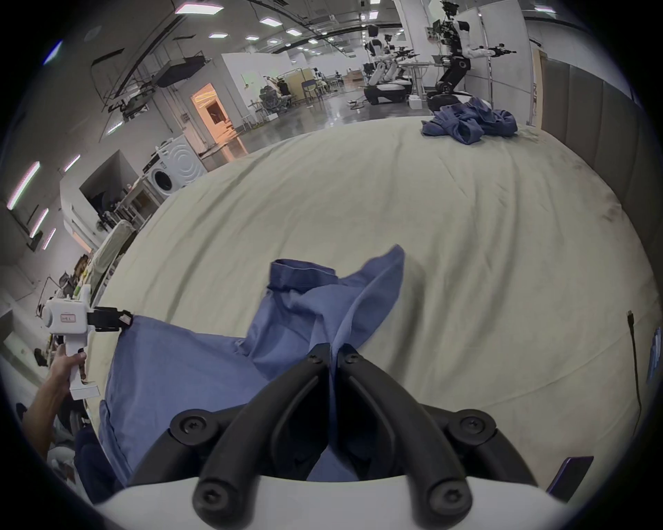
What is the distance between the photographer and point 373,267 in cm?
18.8

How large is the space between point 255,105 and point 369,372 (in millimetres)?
7407

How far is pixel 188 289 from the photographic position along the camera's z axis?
27.1cm

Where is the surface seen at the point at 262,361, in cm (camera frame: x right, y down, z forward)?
(-5.5, 7.7, 14.0)

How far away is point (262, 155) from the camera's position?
59.3 cm

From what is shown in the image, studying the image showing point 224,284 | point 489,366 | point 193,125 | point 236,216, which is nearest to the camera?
point 489,366

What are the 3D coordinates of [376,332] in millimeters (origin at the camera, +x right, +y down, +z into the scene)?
(38, 56, 156)

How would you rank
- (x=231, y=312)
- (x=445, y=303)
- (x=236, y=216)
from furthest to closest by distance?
(x=236, y=216) → (x=231, y=312) → (x=445, y=303)

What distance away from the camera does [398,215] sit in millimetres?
239

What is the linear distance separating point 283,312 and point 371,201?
7.78 inches

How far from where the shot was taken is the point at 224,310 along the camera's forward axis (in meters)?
0.223

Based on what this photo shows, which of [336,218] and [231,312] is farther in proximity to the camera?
[336,218]

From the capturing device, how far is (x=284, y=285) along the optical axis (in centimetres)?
18.0

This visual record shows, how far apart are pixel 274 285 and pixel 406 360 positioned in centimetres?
13.8

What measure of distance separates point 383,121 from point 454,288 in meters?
0.632

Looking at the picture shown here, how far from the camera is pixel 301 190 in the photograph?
34.5cm

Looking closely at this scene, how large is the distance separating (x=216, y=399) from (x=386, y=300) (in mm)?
176

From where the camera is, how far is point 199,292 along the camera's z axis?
10.15 inches

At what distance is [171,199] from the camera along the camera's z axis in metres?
0.792

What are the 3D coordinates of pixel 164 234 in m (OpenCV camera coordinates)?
(-0.545, -0.100, 0.484)

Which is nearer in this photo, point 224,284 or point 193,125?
point 224,284

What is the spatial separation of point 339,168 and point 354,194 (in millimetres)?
114

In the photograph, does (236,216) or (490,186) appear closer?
(490,186)
